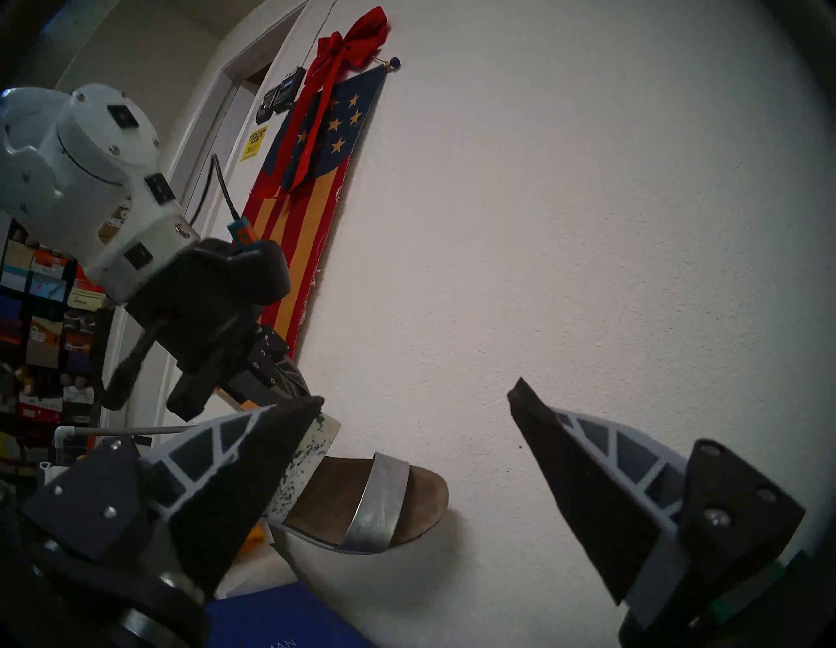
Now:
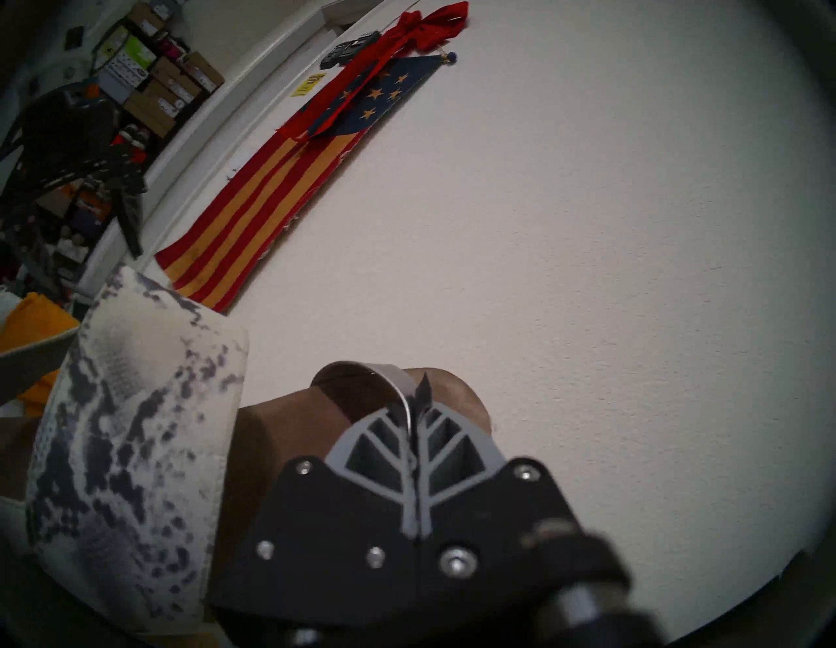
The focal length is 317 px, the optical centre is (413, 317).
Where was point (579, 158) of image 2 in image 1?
[578, 109]
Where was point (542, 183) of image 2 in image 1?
[557, 144]
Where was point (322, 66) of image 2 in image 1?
[258, 121]
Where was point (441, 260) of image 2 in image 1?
[496, 250]
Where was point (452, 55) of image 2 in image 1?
[395, 60]
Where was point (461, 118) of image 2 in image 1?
[439, 114]
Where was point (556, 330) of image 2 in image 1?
[644, 269]
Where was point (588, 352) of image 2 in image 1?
[682, 277]
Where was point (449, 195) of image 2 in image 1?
[470, 188]
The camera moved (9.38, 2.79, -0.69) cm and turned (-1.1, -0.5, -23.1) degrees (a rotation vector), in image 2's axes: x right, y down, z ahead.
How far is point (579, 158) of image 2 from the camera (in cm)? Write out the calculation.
Match in image 1: (578, 109)
Lens distortion: too large to triangulate
Depth by eye ≈ 35.5 cm
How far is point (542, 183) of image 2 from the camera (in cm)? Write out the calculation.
Match in image 1: (557, 144)
Lens distortion: too large to triangulate
Depth by eye ≈ 36.3 cm
